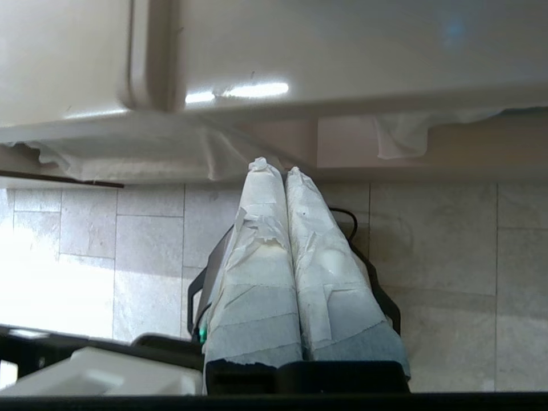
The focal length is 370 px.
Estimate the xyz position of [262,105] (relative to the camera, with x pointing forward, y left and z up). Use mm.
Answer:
(267, 9, 72)

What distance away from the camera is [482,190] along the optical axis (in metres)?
1.015

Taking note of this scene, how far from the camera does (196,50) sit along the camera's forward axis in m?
0.290

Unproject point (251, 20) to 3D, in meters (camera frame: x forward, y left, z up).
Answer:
(0.271, 0.017, 0.137)

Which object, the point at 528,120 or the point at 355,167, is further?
the point at 355,167

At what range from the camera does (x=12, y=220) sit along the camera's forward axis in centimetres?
158.4

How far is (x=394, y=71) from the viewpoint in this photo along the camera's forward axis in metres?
0.233

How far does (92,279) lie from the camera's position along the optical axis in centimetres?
142.7

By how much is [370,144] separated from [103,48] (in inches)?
20.74

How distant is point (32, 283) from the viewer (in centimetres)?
156.0

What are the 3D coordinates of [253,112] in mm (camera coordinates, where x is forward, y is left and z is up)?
(276, 16, 70)

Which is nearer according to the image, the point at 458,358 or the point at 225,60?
the point at 225,60

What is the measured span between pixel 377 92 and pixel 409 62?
0.080 ft

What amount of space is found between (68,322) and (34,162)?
2.557 feet

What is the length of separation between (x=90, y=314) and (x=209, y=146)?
1.084m

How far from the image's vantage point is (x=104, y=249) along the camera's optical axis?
1395 mm

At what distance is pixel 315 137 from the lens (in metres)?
0.743

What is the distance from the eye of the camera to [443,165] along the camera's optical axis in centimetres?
68.4

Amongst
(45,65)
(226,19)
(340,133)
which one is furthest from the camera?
(340,133)

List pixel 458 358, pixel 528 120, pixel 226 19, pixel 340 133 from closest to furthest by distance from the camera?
pixel 226 19, pixel 528 120, pixel 340 133, pixel 458 358

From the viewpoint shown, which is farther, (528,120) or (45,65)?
(528,120)

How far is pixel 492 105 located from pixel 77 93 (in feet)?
1.109

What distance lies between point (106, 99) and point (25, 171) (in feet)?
2.891
